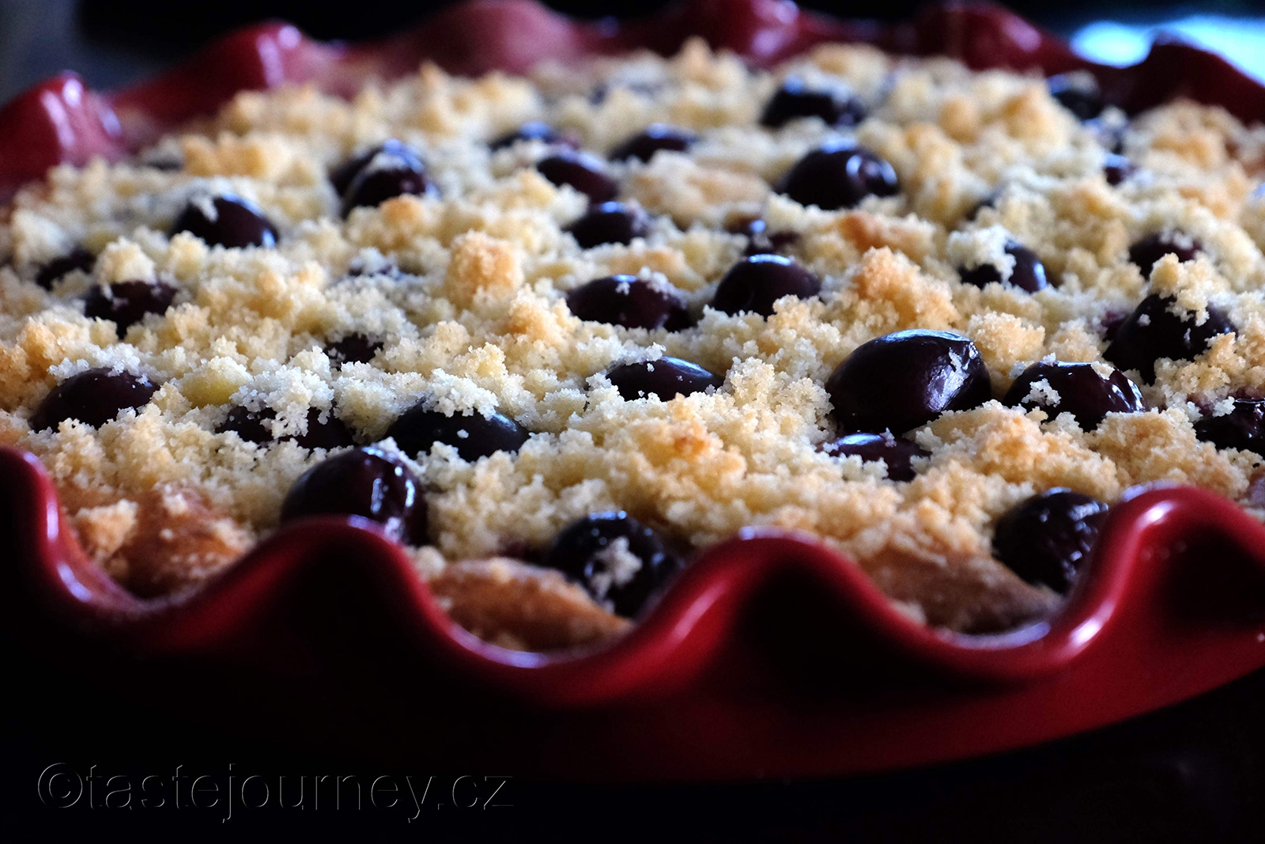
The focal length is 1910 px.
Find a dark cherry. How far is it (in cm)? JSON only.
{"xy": [908, 381], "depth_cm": 29.1}
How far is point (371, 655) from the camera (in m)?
0.237
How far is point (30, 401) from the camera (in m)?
0.310
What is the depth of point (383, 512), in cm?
26.4
